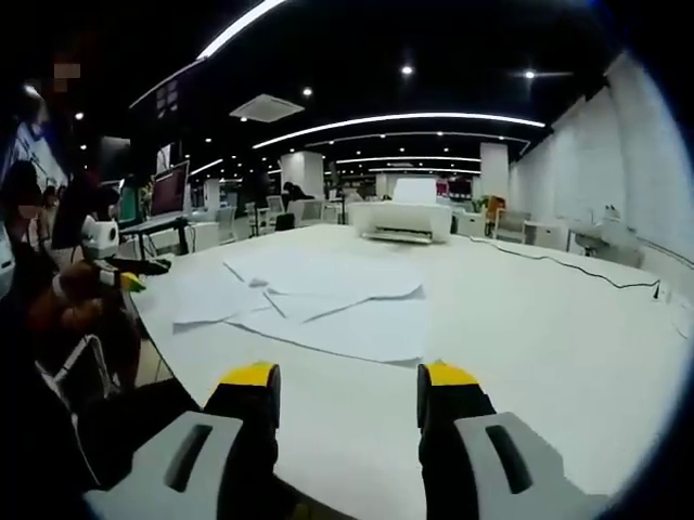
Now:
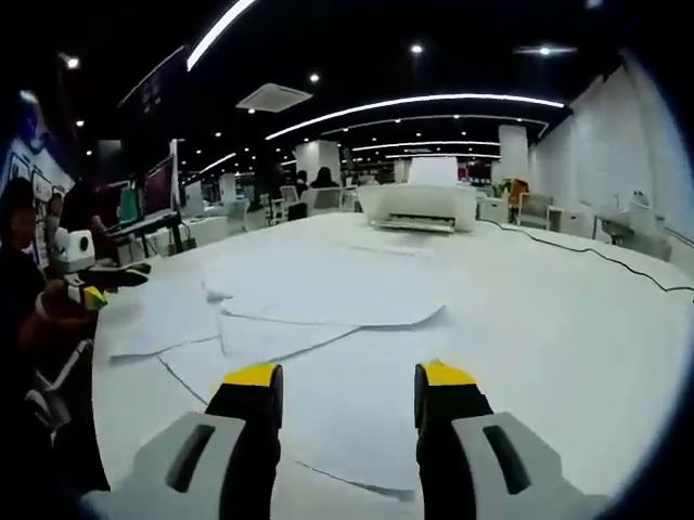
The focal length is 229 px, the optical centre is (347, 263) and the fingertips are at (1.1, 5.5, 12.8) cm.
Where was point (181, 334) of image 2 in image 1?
[238, 306]
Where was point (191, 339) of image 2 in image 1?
[249, 309]
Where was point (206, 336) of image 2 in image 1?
[261, 306]
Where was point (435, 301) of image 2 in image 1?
[419, 300]
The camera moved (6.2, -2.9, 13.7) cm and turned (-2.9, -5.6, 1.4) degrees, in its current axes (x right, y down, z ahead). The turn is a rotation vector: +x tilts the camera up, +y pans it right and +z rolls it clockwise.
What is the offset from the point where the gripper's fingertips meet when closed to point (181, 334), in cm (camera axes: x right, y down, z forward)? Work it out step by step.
Same point in image 1: (238, 306)
Lens distortion: too large to triangulate
Depth by eye: about 21.7 cm
Right of the camera: about -20.5 cm
Down from the camera: about 8.7 cm
Offset = (right, down, depth) - fingertips = (-20.5, 8.7, 21.7) - (1.1, 5.5, 12.8) = (-21.6, 3.2, 8.9) cm
Would closing now pinch that exact spot? no
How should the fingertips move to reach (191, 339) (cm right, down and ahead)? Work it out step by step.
Same point in image 1: (249, 309)
Lens distortion: too large to triangulate
Depth by eye: about 20.9 cm
Right of the camera: about -18.1 cm
Down from the camera: about 8.9 cm
Offset = (right, down, depth) - fingertips = (-18.1, 8.9, 20.9) - (1.1, 5.5, 12.8) = (-19.2, 3.4, 8.1) cm
Would closing now pinch that exact spot? no
